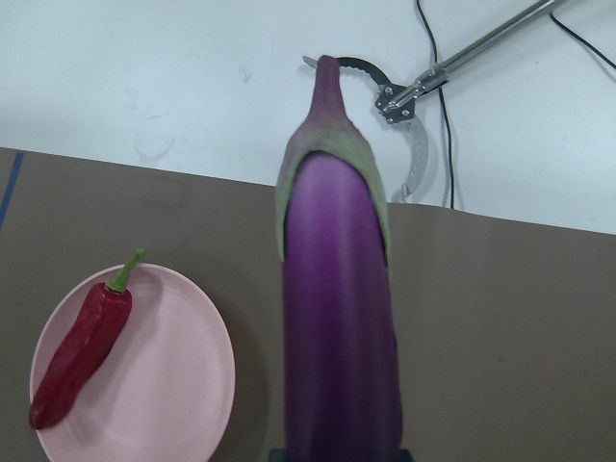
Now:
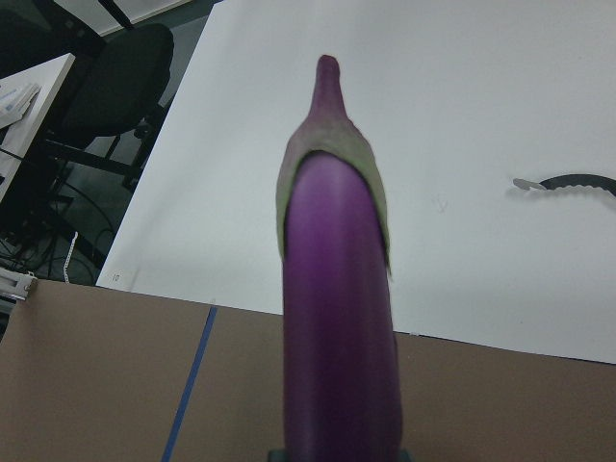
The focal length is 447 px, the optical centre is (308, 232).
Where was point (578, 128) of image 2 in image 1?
[359, 18]
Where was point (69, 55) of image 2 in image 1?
out of view
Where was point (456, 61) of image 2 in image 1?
out of view
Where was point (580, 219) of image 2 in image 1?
[348, 95]
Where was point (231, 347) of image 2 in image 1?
[39, 190]
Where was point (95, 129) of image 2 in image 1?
out of view
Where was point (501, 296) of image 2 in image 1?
hidden
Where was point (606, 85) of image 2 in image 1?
out of view
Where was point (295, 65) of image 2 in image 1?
out of view
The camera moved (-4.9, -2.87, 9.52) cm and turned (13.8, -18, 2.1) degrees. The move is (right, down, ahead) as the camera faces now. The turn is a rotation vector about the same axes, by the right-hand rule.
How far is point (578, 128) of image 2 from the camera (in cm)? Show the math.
Match in image 1: (359, 18)
Lens distortion: small
With the camera's turn undone = (359, 18) rotated by (-13.8, 18, -2.1) degrees = (495, 123)
Shift in x = 495 - 578 = -83 px
Pixels from centre = 495 - 308 = 187 px
Depth = (focal length * move right - pixels from centre * move ahead) / shift = (447 * (-4.9) - 187 * 9.52) / (-83) = (-2190.3 - 1780.24) / (-83) = -3970.54 / (-83) = 47.8 cm
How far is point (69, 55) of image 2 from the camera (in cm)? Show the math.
Match in image 1: out of view, so can't triangulate
Estimated depth: about 135.8 cm
